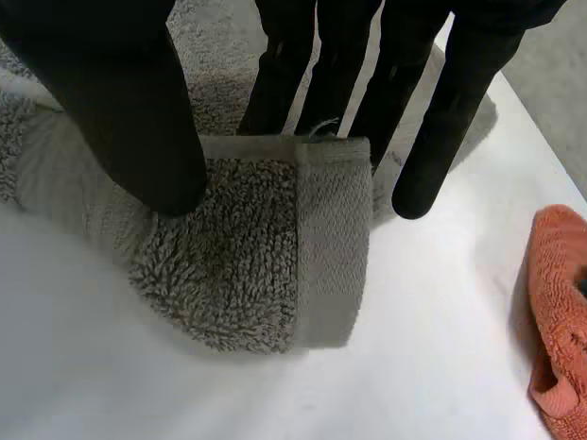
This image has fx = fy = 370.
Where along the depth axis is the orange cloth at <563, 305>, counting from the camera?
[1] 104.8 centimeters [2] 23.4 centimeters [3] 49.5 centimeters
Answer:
[2]
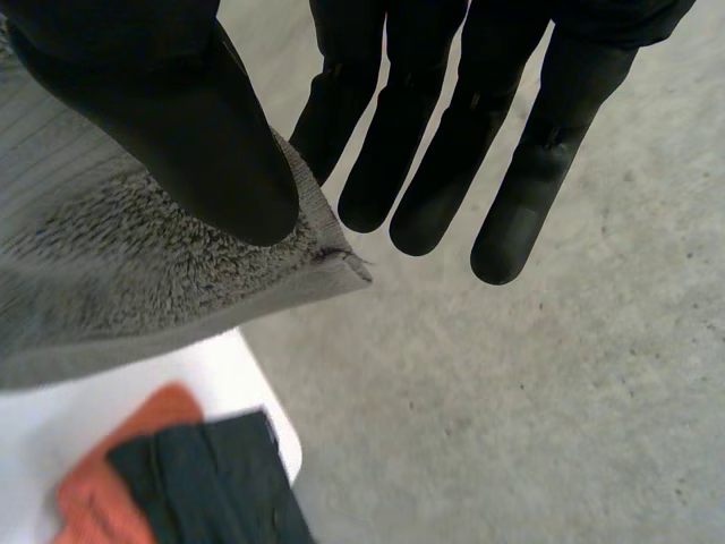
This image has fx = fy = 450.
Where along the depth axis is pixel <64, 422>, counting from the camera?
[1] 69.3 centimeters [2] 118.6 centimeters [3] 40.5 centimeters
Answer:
[3]
